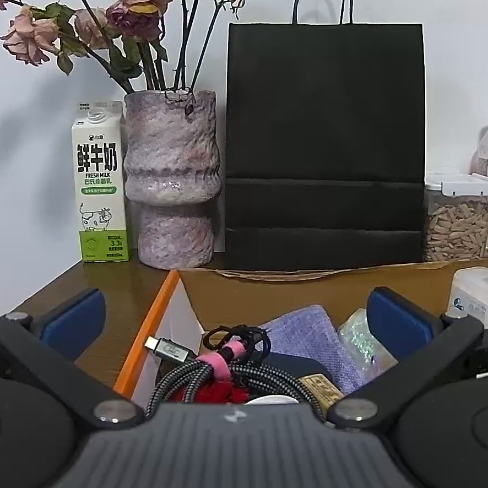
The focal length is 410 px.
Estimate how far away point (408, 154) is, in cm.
48.0
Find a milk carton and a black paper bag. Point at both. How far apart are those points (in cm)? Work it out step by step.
Milk carton: pixel (97, 155), depth ≈ 55.8 cm
Black paper bag: pixel (324, 132), depth ≈ 50.0 cm
Gap in the image plane ≈ 30.5 cm
Depth gap = 55.8 - 50.0 = 5.8 cm
Straight-line distance = √(gap in the image plane² + depth gap²) = √(30.5² + 5.8²) = 31.0 cm
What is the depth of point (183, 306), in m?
0.34
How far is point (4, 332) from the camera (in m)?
0.08
